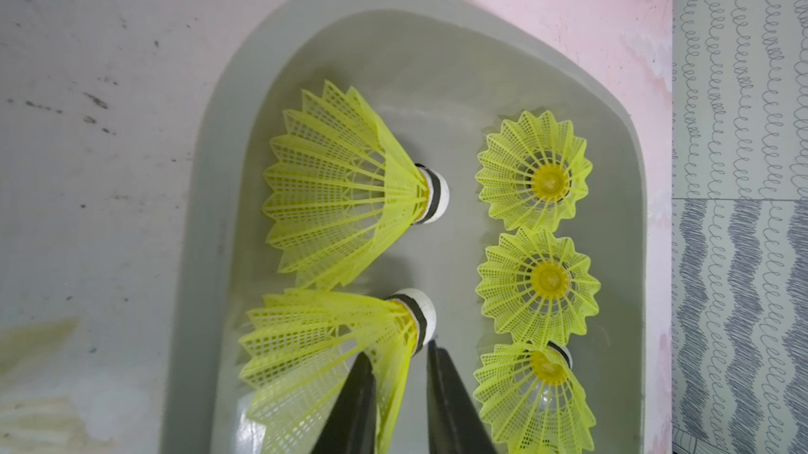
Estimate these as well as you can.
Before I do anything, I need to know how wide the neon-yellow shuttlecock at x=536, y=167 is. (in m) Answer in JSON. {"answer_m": 0.058}
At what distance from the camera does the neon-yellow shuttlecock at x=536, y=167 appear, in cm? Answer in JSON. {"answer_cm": 19.3}
